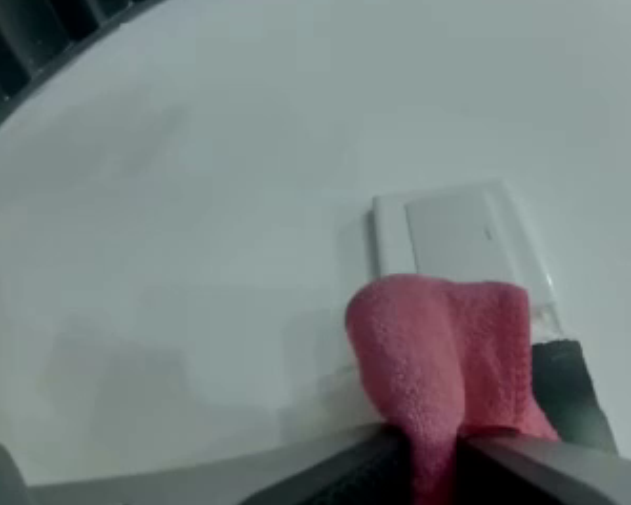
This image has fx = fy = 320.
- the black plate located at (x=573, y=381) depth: 8.0 centimeters
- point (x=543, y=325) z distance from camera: 9.6 centimeters
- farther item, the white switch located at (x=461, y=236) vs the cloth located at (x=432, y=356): the white switch
